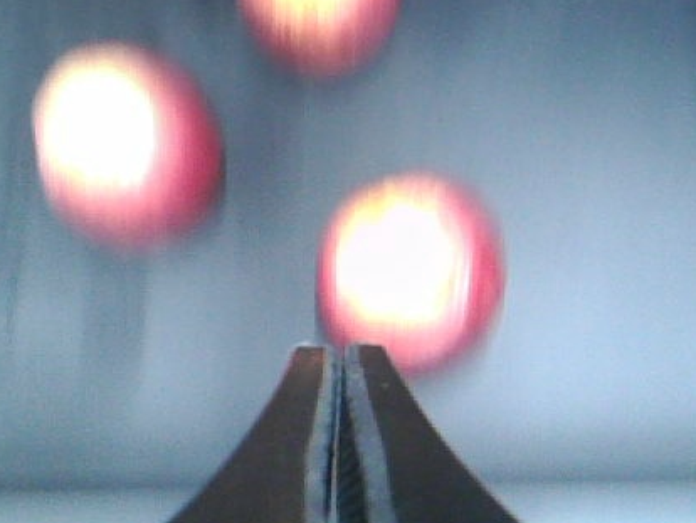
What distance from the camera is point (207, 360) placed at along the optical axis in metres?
0.395

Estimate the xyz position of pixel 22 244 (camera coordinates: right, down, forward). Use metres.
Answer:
(-0.161, -0.009, 0.417)

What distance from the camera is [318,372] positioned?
10.7cm

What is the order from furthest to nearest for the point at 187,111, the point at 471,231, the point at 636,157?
the point at 636,157, the point at 187,111, the point at 471,231

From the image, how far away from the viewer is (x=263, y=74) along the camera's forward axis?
420 millimetres

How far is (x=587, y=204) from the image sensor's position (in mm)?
387

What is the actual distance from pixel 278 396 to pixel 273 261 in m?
0.301

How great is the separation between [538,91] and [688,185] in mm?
81

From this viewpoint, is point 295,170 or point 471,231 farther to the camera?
point 295,170

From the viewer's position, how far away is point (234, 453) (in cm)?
8.9

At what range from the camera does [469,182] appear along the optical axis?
1.297 feet

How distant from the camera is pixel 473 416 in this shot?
1.233ft

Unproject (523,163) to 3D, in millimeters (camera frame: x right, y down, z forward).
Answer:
(84, -46, 394)

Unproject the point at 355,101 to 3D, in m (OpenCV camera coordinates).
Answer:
(0.004, -0.080, 0.411)

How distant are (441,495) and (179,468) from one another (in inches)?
12.73

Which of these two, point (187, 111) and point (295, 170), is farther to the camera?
point (295, 170)

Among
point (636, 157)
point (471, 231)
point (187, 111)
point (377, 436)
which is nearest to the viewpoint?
point (377, 436)

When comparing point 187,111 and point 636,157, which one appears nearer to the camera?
point 187,111

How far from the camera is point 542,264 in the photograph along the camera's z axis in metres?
0.384

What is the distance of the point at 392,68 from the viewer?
0.412m

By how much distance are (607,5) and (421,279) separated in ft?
0.610

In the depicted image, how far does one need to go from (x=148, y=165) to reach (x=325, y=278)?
3.60 inches

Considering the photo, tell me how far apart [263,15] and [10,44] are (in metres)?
0.149
